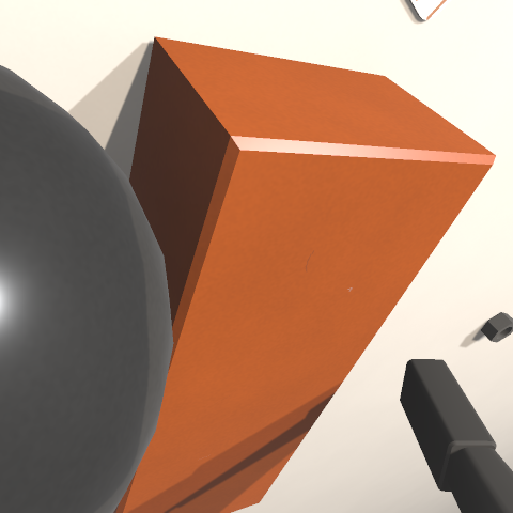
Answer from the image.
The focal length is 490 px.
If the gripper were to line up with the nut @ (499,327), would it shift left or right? Right.
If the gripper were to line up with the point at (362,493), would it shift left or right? Right.
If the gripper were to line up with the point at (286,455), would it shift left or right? Right.
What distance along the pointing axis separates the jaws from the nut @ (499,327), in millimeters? Approximately 94 mm.
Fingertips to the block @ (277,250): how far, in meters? Approximately 0.051 m.
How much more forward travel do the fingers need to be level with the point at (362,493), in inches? Approximately 6.4 in.
